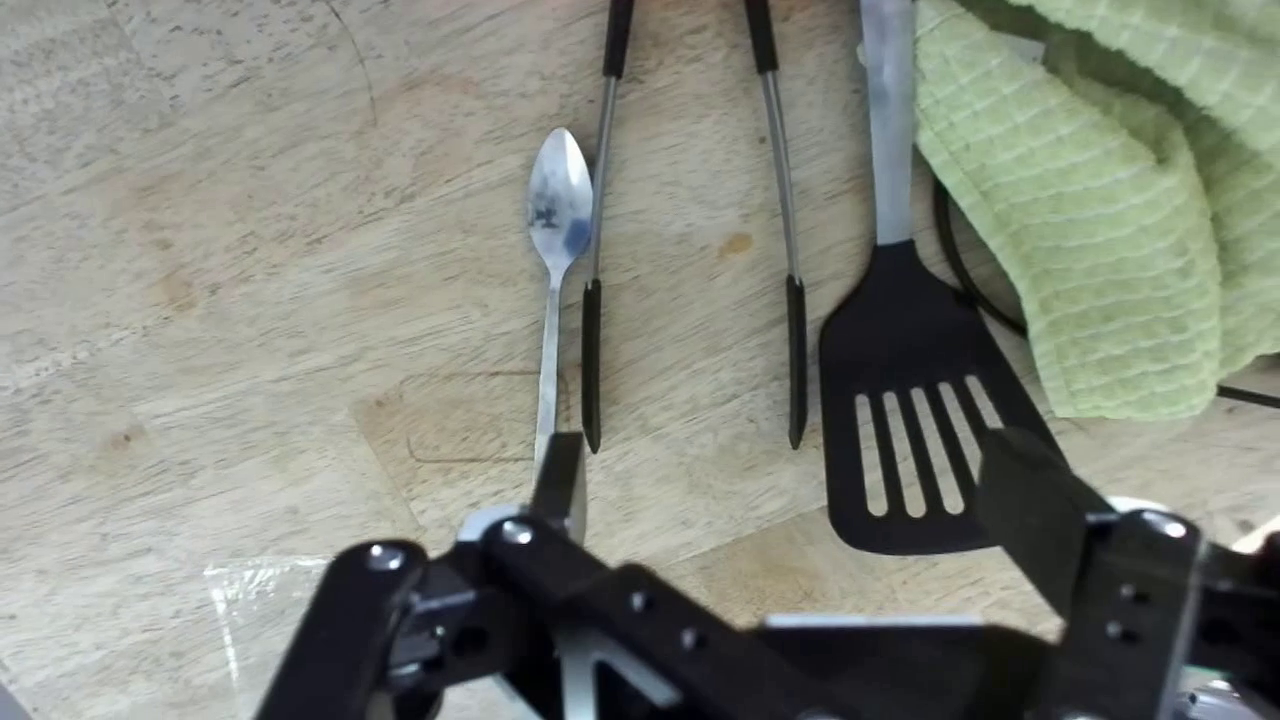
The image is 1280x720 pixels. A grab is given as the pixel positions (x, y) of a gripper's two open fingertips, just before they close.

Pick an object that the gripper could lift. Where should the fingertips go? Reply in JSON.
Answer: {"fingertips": [[481, 220], [640, 187]]}

